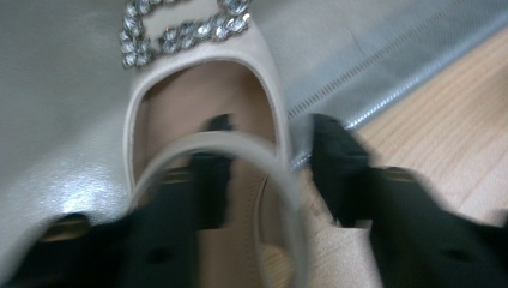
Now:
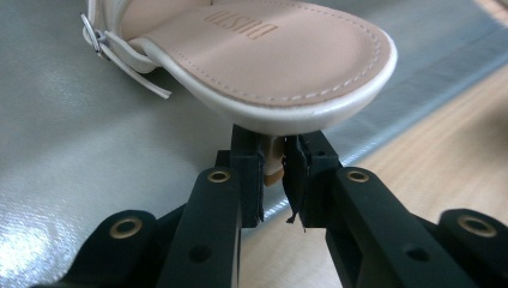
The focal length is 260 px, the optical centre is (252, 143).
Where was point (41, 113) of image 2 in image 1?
[71, 95]
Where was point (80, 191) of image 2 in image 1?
[115, 163]
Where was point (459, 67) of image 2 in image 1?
out of view
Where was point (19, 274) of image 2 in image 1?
hidden
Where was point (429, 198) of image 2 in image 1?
[452, 151]
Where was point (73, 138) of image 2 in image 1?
[101, 116]
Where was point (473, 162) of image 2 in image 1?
out of view
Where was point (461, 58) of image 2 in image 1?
out of view
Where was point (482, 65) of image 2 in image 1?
out of view
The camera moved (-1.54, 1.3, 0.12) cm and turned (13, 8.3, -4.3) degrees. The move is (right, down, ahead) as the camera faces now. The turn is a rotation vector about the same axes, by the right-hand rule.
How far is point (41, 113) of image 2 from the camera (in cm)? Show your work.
In image 1: (71, 95)
Lens distortion: small
Corrected for the turn = (71, 95) rotated by (-13, -8.3, 4.3) degrees = (16, 136)
Parallax in x = 16 - 41 = -25 px
Pixels from centre = 16 - 252 = -236 px
Depth = (focal length * move right - pixels from centre * move ahead) / parallax = (260 * (-1.54) - (-236) * 0.12) / (-25) = (-400.4 - (-28.32)) / (-25) = -372.08 / (-25) = 14.9 cm
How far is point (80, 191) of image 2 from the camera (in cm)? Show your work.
In image 1: (115, 163)
Lens distortion: small
Corrected for the turn = (115, 163) rotated by (-13, -8.3, 4.3) degrees = (51, 216)
Parallax in x = 51 - 80 = -29 px
Pixels from centre = 51 - 252 = -201 px
Depth = (focal length * move right - pixels from centre * move ahead) / parallax = (260 * (-1.54) - (-201) * 0.12) / (-29) = (-400.4 - (-24.12)) / (-29) = -376.28 / (-29) = 13.0 cm
